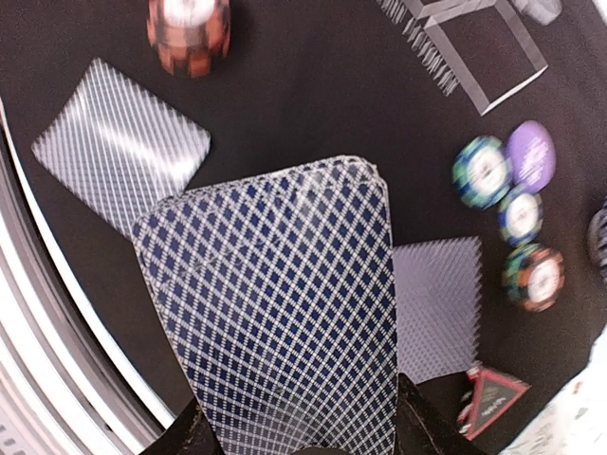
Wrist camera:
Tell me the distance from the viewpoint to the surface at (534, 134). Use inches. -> 7.3
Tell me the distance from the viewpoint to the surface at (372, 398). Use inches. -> 3.0
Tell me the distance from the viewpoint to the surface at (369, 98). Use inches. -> 6.5
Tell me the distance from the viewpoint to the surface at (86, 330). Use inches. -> 5.7
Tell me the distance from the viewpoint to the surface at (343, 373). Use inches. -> 3.0
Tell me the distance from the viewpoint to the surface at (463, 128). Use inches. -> 7.0
